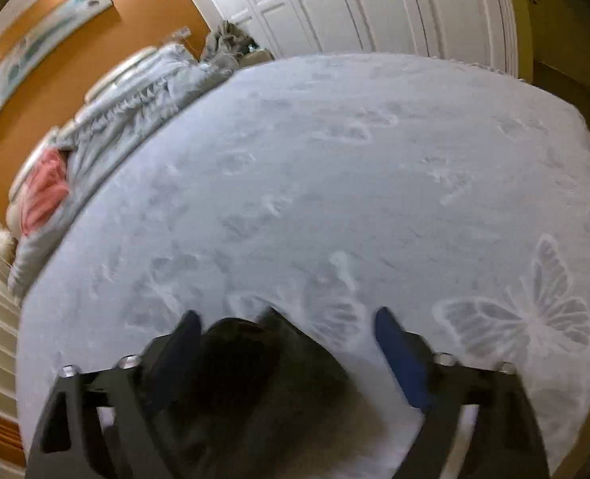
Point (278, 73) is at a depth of 63.4 centimetres.
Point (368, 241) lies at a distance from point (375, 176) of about 8.2 centimetres.
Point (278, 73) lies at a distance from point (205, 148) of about 39.4 centimetres.
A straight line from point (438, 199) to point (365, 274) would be 10.3 centimetres long.
